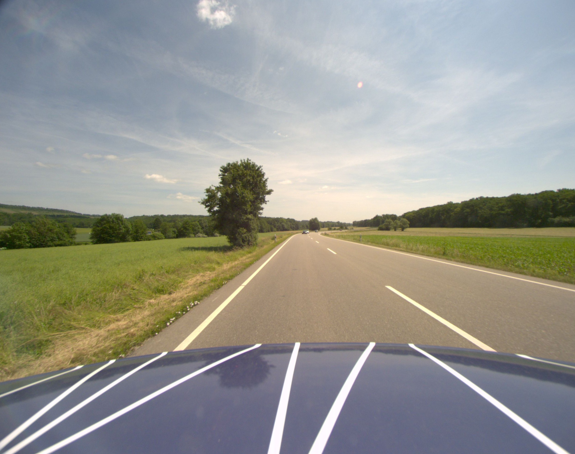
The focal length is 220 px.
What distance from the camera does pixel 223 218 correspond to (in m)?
22.0

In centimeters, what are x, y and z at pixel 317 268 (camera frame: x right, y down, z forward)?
(127, 176, 926)

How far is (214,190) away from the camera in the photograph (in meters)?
21.4

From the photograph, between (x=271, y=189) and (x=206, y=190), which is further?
(x=271, y=189)

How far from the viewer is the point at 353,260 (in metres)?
11.3

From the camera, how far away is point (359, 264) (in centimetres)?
1006

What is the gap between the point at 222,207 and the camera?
83.3ft

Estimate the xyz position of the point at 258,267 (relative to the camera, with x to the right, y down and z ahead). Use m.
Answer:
(-1.30, 1.81, 10.01)

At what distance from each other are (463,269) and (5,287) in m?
16.5

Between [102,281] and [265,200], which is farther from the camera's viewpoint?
[265,200]

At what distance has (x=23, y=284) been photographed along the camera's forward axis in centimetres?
835

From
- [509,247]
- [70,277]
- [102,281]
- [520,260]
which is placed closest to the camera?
[102,281]

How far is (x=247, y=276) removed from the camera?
26.5ft

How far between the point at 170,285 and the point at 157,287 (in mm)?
387

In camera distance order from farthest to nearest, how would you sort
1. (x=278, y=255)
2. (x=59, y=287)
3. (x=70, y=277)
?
1. (x=278, y=255)
2. (x=70, y=277)
3. (x=59, y=287)

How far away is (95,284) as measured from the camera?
27.6 feet

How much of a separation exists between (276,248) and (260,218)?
10.1 m

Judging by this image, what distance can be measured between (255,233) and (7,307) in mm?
19792

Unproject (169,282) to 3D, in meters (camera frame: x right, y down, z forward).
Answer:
(-3.98, 1.89, 7.67)

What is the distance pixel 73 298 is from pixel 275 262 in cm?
718

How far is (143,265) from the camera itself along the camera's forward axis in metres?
12.9

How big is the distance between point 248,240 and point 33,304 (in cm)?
1734
